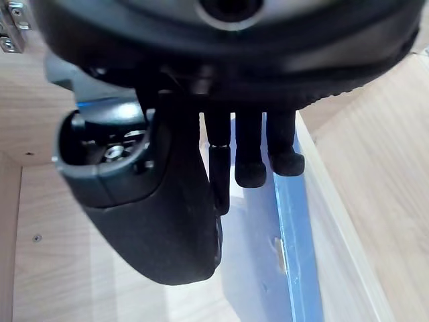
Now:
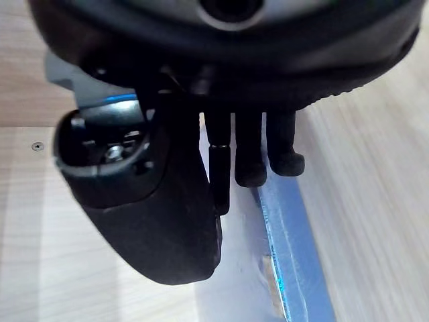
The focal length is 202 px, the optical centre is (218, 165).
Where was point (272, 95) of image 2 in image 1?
on the gripper
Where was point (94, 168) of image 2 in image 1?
on the gripper
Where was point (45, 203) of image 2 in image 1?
hidden
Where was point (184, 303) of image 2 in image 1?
hidden
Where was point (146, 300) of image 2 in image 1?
hidden
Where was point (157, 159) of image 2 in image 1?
on the gripper
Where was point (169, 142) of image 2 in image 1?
on the gripper
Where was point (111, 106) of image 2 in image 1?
moved
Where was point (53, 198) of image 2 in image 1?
hidden
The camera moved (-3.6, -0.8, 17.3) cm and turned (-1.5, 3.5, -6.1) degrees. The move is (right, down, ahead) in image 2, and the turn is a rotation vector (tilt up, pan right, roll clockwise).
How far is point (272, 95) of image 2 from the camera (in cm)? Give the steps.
In image 1: it moves with the camera, so can't triangulate
Depth ≈ 6.2 cm
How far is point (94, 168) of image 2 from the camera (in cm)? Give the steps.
In image 1: it moves with the camera, so can't triangulate
Depth ≈ 4.4 cm
